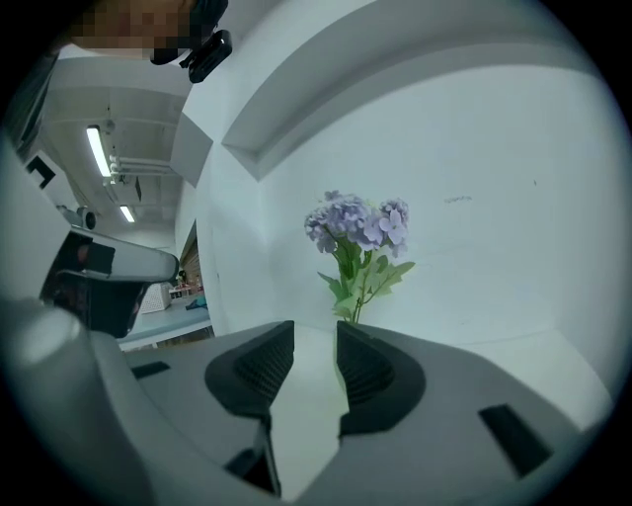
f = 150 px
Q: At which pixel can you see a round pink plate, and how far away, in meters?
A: I can't spot any round pink plate.
Q: distance from camera to the point at (360, 128)? Tell me briefly.
A: Around 0.287 metres.
